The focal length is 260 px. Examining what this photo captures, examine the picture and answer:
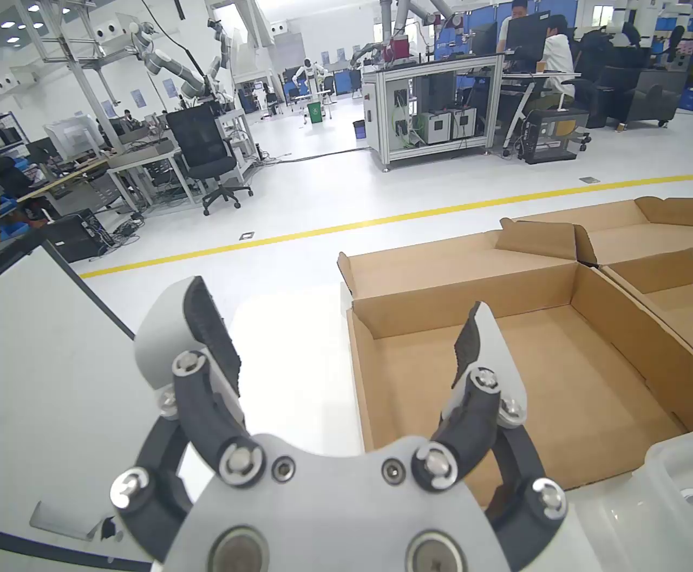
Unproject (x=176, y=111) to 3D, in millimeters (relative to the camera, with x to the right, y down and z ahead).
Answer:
(-1648, -1825, 2543)

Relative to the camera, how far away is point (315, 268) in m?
1.78

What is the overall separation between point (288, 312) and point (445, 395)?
0.906 feet

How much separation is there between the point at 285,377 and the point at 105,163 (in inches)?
166.11

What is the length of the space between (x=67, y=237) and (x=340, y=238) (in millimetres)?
2759

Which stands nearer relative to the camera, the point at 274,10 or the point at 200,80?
the point at 200,80

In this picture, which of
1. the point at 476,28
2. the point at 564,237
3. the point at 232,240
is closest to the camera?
the point at 564,237

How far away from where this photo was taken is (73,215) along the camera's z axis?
2355 millimetres

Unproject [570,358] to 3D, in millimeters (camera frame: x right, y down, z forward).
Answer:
(280, 82, 295)

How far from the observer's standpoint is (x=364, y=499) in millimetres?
54

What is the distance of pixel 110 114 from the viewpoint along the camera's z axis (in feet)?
11.64

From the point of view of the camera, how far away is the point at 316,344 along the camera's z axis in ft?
1.31

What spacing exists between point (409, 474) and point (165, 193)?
4484mm

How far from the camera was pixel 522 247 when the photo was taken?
443mm

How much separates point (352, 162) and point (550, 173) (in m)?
2.10

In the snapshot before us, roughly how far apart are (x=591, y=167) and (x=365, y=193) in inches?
83.02

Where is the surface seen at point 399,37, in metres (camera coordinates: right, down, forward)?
(0.631, -2.516, 2.434)

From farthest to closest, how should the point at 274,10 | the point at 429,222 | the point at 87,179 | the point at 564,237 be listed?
the point at 274,10, the point at 87,179, the point at 429,222, the point at 564,237

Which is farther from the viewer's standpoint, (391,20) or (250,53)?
(250,53)

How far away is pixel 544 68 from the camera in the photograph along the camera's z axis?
2.15 metres

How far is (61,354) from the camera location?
14.95 inches

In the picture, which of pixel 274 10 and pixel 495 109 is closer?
pixel 495 109

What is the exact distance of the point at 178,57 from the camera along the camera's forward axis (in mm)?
3195
